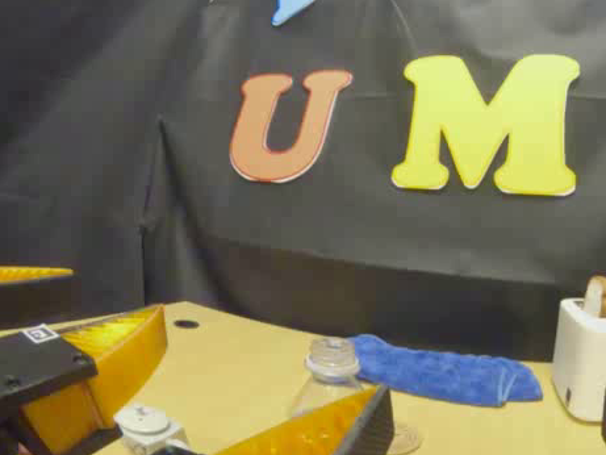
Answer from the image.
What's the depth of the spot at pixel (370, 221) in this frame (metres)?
0.835
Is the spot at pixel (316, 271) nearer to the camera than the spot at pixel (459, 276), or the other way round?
spot at pixel (459, 276)
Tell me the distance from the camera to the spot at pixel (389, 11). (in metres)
0.891
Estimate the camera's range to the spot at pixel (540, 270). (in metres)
0.628
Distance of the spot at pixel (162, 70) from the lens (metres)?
1.275
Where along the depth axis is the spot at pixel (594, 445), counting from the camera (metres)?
0.351
